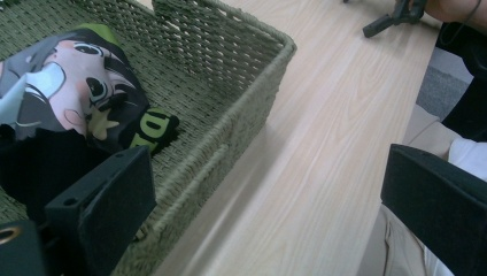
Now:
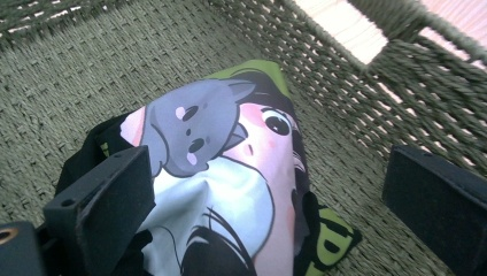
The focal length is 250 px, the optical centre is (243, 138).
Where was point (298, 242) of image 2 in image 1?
[124, 122]
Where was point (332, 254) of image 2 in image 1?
[155, 130]
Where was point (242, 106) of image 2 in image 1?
[61, 42]
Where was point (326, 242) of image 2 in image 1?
[148, 122]
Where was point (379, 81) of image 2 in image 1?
[165, 19]
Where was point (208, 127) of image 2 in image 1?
[40, 57]
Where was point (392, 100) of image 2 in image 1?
[176, 30]
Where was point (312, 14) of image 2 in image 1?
out of view
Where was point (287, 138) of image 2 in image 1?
[95, 56]
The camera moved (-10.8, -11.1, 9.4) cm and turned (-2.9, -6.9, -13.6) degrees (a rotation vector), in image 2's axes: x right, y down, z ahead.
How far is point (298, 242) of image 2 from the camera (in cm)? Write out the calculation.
Match in image 1: (124, 122)
Lens distortion: small
Without the rotation = (124, 122) rotated by (2.9, 6.9, 13.6) degrees = (166, 87)
Disparity in y = 87 - 242 = -155 px
Pixels from centre = 87 - 138 = -51 px
Depth = (focal length · move down - pixels from centre · move ahead) / disparity = (250 · (-11.1) - (-51) · 9.4) / (-155) = (-2775 - (-479.4)) / (-155) = -2295.6 / (-155) = 14.8 cm
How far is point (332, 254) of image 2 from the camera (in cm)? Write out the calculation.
Match in image 1: (155, 130)
Lens distortion: small
Without the rotation = (155, 130) rotated by (2.9, 6.9, 13.6) degrees = (193, 101)
Disparity in y = 101 - 254 = -153 px
Pixels from centre = 101 - 138 = -37 px
Depth = (focal length · move down - pixels from centre · move ahead) / disparity = (250 · (-11.1) - (-37) · 9.4) / (-153) = (-2775 - (-347.8)) / (-153) = -2427.2 / (-153) = 15.9 cm
